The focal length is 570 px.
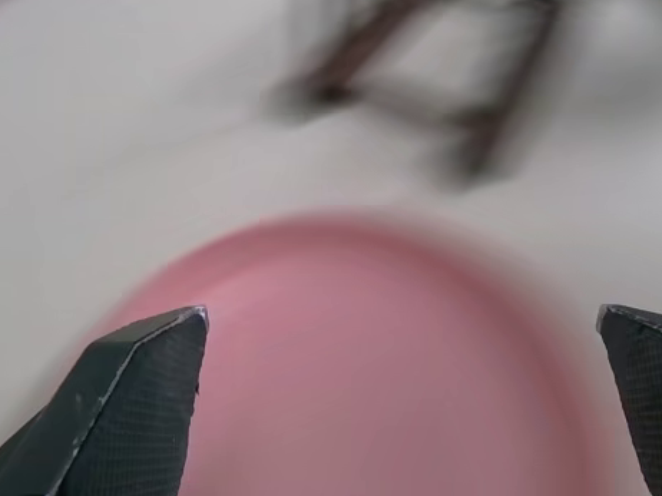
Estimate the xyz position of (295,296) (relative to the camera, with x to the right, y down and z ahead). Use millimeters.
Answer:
(-15, 21, 244)

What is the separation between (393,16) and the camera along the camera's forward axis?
395mm

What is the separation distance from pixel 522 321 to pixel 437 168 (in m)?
0.101

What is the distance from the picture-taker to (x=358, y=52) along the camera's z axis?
368mm

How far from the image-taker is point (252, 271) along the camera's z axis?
248 millimetres

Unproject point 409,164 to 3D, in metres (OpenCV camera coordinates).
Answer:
(0.042, -0.045, 0.305)

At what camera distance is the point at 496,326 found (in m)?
0.237

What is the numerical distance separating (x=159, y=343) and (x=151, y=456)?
1.6 centimetres

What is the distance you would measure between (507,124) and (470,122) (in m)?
0.022

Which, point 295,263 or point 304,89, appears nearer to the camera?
point 295,263

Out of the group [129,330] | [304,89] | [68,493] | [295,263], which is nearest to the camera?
[68,493]

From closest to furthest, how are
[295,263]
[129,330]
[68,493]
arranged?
[68,493] < [129,330] < [295,263]

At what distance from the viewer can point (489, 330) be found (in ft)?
0.775

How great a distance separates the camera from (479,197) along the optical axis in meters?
0.291

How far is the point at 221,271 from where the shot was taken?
0.245 m

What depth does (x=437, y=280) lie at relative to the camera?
25.2 cm

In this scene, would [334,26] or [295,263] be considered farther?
[334,26]

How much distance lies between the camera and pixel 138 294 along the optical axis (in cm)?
24.0

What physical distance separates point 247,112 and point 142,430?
28.0cm

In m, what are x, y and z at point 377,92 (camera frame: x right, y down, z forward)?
(0.028, -0.093, 0.346)

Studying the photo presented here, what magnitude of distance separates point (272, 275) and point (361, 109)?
0.444ft
